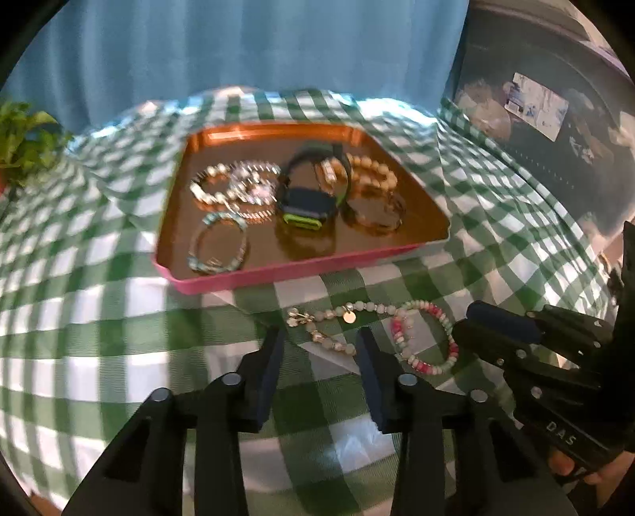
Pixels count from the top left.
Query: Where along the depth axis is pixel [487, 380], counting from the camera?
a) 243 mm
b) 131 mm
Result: b)
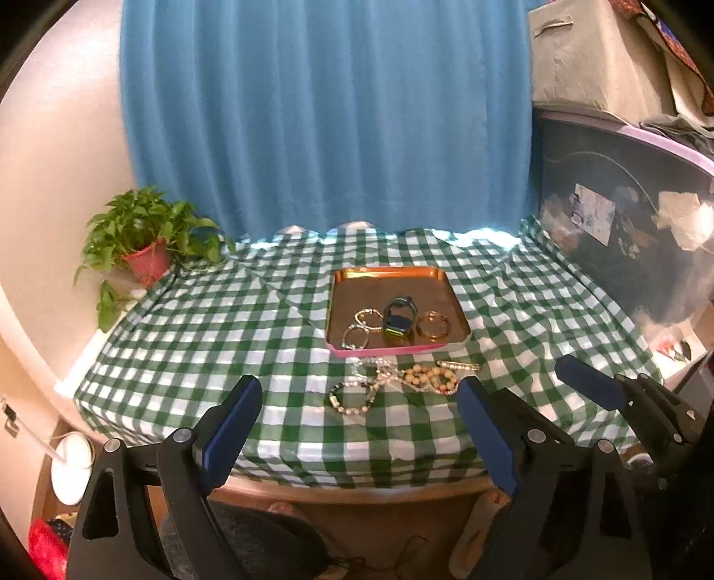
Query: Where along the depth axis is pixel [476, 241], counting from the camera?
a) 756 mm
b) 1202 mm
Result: a)
